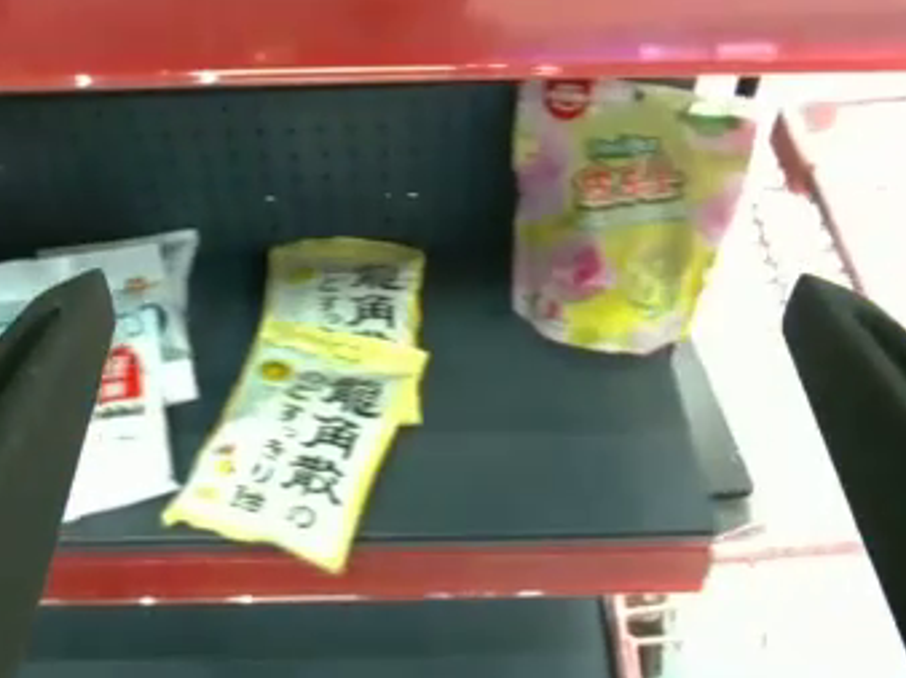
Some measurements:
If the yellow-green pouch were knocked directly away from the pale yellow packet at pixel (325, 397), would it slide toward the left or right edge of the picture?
right
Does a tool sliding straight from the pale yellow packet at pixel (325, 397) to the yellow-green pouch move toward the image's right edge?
yes
